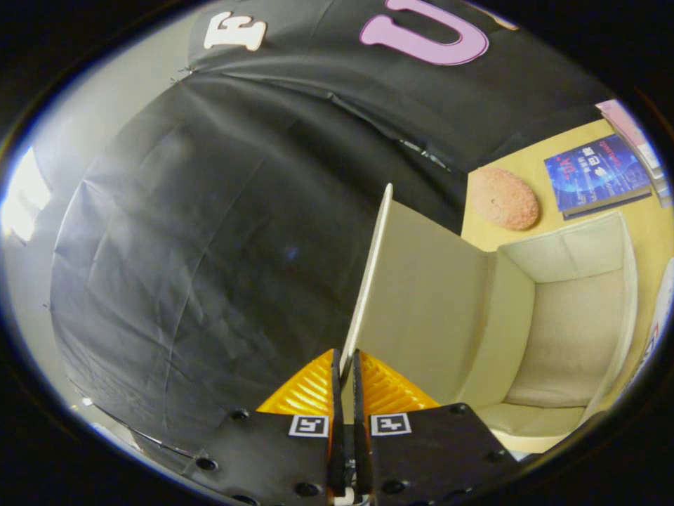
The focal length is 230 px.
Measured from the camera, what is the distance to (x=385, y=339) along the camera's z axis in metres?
0.163

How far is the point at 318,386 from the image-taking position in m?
0.093

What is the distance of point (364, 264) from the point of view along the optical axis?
2.072 feet

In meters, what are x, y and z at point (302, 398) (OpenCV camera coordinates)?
(-0.016, 0.074, 0.082)

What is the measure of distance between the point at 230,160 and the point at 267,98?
12.72 inches

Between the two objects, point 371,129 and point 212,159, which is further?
point 371,129

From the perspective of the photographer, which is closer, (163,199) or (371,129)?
(163,199)

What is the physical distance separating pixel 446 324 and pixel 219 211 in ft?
1.890

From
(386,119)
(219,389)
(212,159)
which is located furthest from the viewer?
(386,119)

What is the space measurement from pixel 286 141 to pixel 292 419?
72.2cm

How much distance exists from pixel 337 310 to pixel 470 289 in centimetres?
43.2

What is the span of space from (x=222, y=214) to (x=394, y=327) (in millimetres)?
539

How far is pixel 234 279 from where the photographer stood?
0.533 m

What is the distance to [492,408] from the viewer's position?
0.199 meters

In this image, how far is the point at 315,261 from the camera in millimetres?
598

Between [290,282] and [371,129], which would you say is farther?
[371,129]

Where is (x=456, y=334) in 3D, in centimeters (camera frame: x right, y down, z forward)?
(11.9, 9.2, 19.4)

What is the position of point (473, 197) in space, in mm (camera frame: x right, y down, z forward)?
(336, -162, 487)

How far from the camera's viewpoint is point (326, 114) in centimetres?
63.8

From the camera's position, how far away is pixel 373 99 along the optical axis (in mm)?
594

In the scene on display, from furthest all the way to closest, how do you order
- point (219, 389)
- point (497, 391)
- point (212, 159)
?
point (212, 159) > point (219, 389) > point (497, 391)

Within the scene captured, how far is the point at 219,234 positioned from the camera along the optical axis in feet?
1.753

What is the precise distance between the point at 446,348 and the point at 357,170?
0.623m
